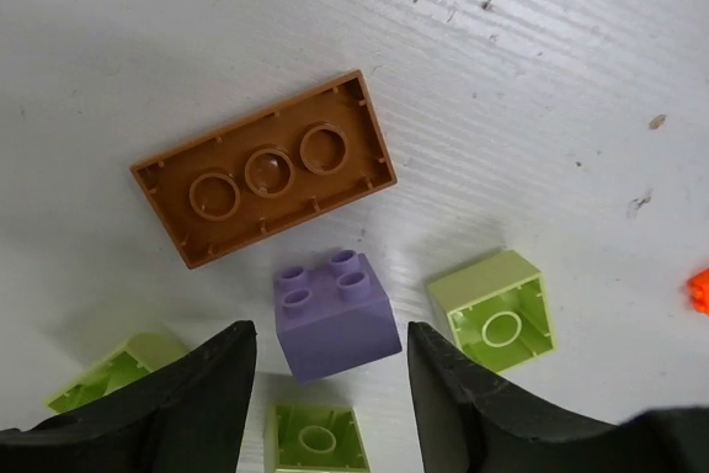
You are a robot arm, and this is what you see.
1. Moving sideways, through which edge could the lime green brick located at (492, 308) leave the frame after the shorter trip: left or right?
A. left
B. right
B. right
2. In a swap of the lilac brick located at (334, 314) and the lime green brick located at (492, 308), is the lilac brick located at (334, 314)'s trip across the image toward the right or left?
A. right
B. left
A. right
